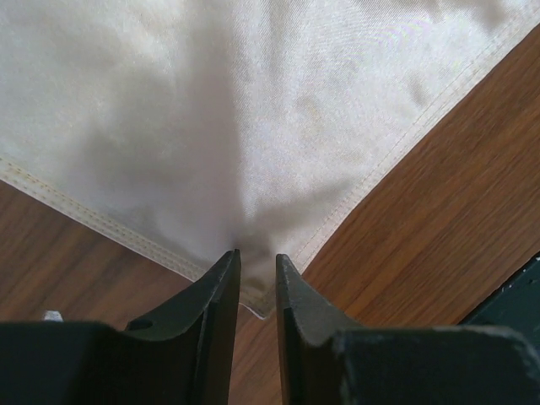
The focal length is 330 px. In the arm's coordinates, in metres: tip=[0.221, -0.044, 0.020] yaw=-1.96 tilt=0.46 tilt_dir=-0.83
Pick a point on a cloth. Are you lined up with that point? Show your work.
Cloth: at (196, 128)
Where the gripper would land: (253, 248)
Gap right in the image ≈ -0.021 m
Gap up in the image ≈ 0.057 m
Image right, in the arm's axes = (cos(yaw), sin(yaw)) = (cos(-1.96), sin(-1.96)) = (-0.379, -0.925)
Image up, in the arm's axes = (-sin(yaw), cos(yaw)) = (0.925, -0.379)
Move = gap right × image right + gap up × image up = -0.021 × (-0.379, -0.925) + 0.057 × (0.925, -0.379) = (0.061, -0.002) m
Goal = tip + move = (0.221, -0.044) + (0.061, -0.002) = (0.282, -0.046) m
Distance to move = √(0.061² + (-0.002)²) = 0.061 m
Lined up (within 0.02 m)? 0.061 ≥ 0.02, so no
